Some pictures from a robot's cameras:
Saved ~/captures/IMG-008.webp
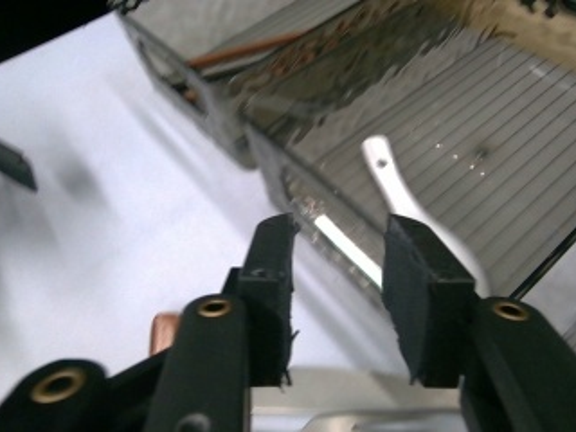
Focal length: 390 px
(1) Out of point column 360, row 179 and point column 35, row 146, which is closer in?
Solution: point column 360, row 179
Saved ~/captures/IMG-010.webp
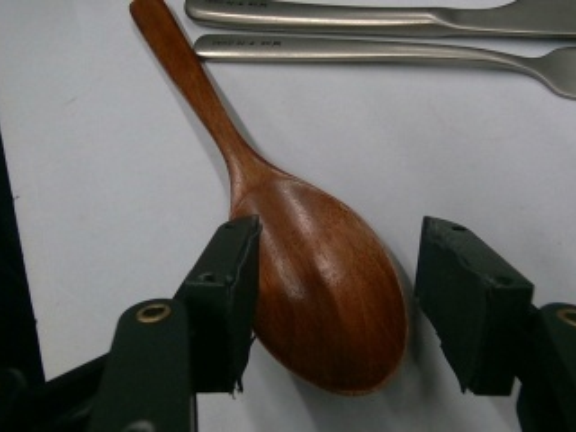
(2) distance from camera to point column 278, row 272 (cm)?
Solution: about 9.5 cm
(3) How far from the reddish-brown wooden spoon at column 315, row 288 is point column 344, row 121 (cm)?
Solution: about 7.0 cm
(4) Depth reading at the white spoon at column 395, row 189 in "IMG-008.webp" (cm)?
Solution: about 24.4 cm
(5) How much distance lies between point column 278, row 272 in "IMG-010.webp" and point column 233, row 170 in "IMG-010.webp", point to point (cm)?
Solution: about 4.9 cm
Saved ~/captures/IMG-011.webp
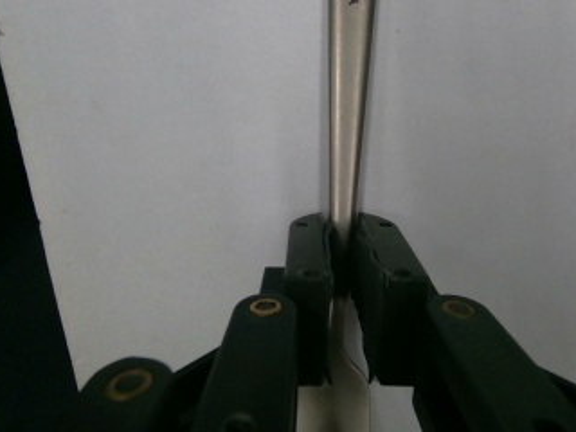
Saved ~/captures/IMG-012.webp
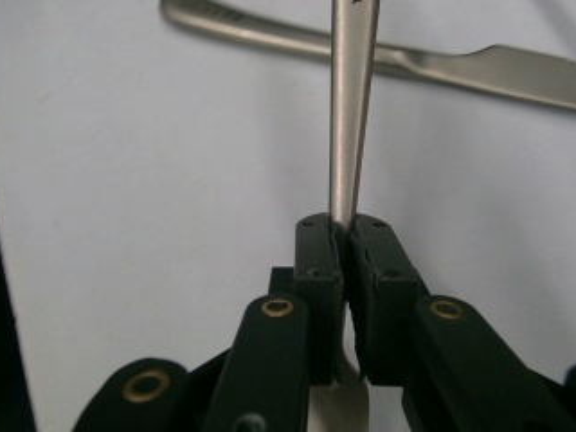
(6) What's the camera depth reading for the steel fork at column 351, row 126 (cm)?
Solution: about 8.4 cm
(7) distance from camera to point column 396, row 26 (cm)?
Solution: about 15.7 cm
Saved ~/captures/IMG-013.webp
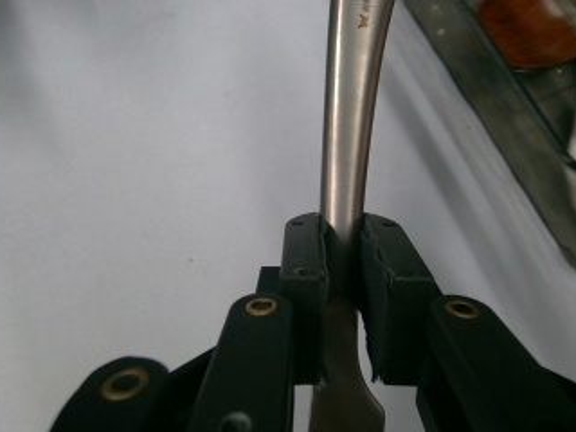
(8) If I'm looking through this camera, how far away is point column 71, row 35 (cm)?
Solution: about 18.3 cm
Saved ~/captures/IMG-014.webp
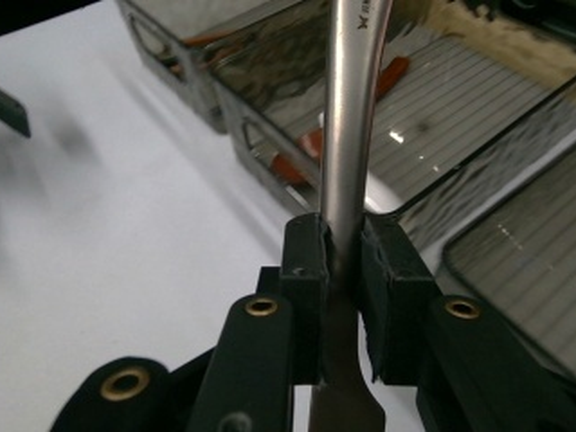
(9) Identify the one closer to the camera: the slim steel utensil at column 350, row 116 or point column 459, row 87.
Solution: the slim steel utensil at column 350, row 116
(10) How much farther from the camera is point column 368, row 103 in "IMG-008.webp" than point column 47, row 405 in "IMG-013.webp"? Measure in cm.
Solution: 14.4 cm
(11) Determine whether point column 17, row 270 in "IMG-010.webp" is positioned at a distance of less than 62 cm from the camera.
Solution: yep
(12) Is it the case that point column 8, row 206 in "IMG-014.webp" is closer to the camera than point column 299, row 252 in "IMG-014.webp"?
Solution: nope
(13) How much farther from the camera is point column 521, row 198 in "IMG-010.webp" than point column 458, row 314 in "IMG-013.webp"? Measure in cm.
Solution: 5.0 cm
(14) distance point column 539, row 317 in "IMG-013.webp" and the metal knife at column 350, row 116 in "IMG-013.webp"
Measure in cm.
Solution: about 11.3 cm
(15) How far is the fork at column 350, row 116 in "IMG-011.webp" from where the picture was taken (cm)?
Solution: about 9.0 cm
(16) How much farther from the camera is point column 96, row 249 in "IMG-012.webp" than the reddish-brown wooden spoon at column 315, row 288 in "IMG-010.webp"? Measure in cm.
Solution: 5.8 cm
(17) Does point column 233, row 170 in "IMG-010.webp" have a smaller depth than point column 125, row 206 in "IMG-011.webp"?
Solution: nope
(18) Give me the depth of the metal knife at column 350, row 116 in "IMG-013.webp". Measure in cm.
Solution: about 8.2 cm
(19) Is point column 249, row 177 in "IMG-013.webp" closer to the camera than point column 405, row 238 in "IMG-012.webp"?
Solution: nope
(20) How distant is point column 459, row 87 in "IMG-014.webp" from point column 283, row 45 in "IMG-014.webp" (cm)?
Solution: about 15.4 cm
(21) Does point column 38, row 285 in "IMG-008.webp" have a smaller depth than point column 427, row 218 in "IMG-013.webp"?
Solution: nope
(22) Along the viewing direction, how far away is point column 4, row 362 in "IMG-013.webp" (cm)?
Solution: about 15.0 cm
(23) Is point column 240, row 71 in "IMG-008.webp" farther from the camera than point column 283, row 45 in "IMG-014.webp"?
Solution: nope
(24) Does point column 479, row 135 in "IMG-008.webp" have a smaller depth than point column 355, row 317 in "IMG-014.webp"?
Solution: nope
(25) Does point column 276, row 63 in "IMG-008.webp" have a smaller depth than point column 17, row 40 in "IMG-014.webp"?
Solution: yep
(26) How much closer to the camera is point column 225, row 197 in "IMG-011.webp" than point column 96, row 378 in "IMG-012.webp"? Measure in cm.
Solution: 3.1 cm
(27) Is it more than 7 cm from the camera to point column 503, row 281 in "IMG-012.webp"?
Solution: yep
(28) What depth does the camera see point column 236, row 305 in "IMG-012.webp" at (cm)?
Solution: about 13.6 cm
